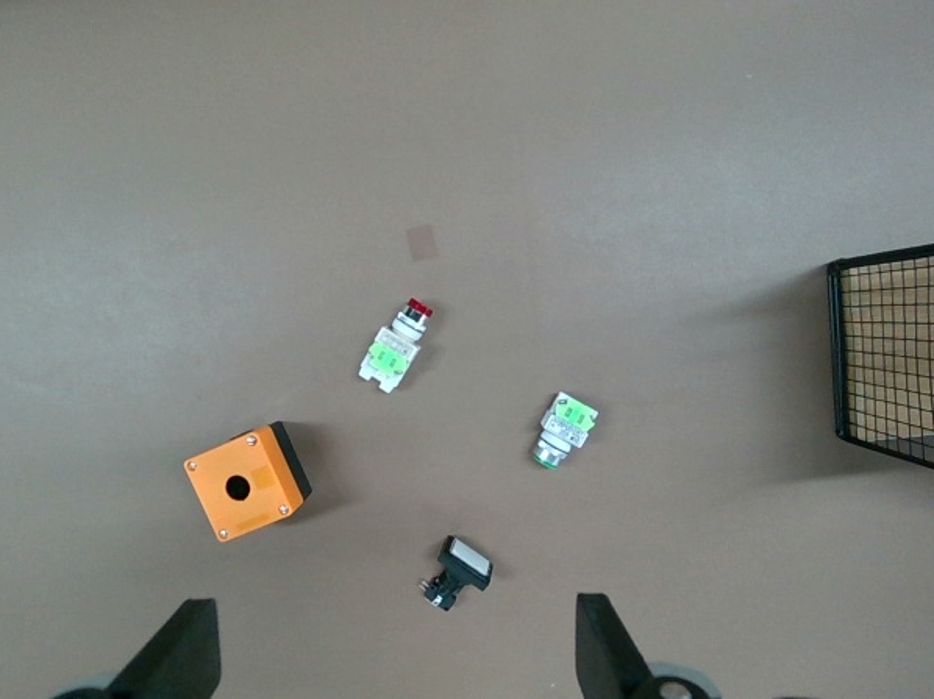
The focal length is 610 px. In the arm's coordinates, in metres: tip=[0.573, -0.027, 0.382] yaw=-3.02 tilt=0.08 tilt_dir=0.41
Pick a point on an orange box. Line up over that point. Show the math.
Orange box: pixel (249, 482)
Spot straight below the gripper: (459, 402)
Error right in the image ≈ -0.174 m
Error up in the image ≈ -0.057 m
Image right, in the arm's axes = (cos(yaw), sin(yaw)) = (cos(-3.02), sin(-3.02)) = (-0.993, -0.121)
Image up, in the arm's axes = (-sin(yaw), cos(yaw)) = (0.121, -0.993)
Move = error right × image right + error up × image up = -0.174 × (-0.993, -0.121) + (-0.057) × (0.121, -0.993) = (0.166, 0.078) m
Target = tip + move = (0.573, -0.027) + (0.166, 0.078) = (0.739, 0.051) m
Length of the move = √(0.166² + 0.078²) = 0.183 m
Lined up before the move (within 0.02 m)? 0.183 ≥ 0.02, so no
